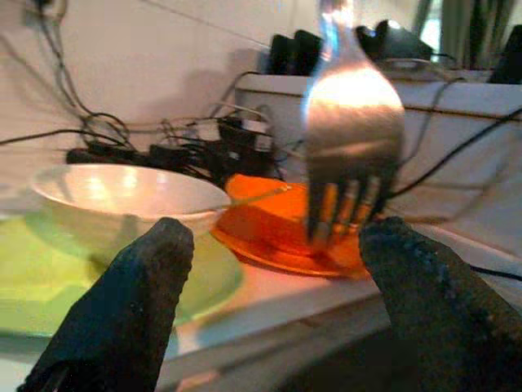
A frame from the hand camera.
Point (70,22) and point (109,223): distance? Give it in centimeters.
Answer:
About 55.0 cm
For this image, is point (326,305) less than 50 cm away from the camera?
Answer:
Yes
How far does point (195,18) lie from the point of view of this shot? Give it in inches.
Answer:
About 29.5 in
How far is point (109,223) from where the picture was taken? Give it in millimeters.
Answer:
About 205 mm
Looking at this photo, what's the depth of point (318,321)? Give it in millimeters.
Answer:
About 261 mm
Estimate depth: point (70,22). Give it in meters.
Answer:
About 0.581 m
